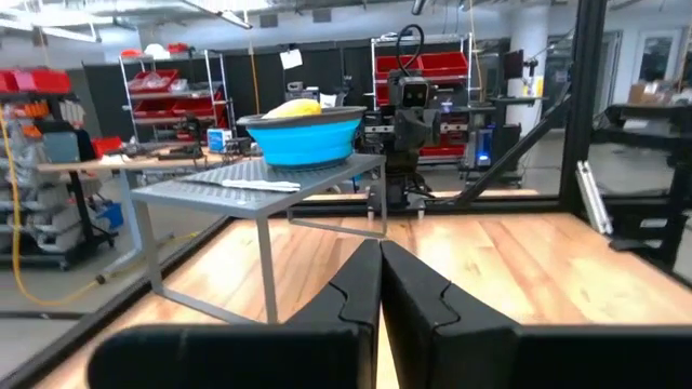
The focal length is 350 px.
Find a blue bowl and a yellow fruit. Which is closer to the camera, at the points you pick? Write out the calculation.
Blue bowl: at (304, 142), depth ≈ 48.6 cm
Yellow fruit: at (306, 104), depth ≈ 54.3 cm
Comparison: 48.6 < 54.3
Answer: blue bowl
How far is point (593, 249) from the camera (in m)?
0.56
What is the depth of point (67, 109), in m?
2.46
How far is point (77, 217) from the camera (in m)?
2.60
